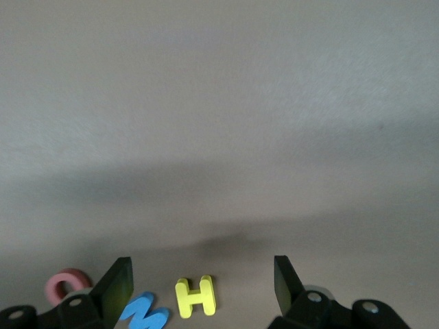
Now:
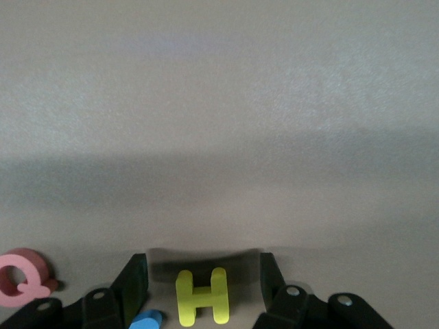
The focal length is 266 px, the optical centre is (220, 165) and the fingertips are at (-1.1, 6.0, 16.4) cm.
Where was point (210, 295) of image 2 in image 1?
[200, 294]
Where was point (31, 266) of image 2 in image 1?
[77, 281]
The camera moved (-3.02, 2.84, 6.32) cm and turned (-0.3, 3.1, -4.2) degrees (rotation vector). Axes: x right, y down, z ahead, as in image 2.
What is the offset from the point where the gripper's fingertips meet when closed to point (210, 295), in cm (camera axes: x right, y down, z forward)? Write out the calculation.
Match in image 1: (200, 294)
Lens distortion: small
With the camera's turn undone = (200, 294) rotated by (0.3, -3.1, 4.2) degrees = (176, 291)
Disparity in x = 176 - 210 = -34 px
Pixels from centre = 176 - 220 = -44 px
Depth = (focal length * move right - pixels from centre * move ahead) / disparity = (266 * (-3.02) - (-44) * 6.32) / (-34) = (-803.32 - (-278.08)) / (-34) = -525.24 / (-34) = 15.4 cm
Right of the camera = (x - centre x) * depth / focal length = (210 - 220) * 15.4 / 266 = -0.6 cm
Down from the camera = (y - centre y) * depth / focal length = (295 - 165) * 15.4 / 266 = 7.5 cm
Offset = (right, down, depth) - fingertips = (-0.6, 7.5, 15.4) - (-1.1, 6.0, 16.4) = (0.5, 1.5, -1.0) cm
Between the fingers? maybe
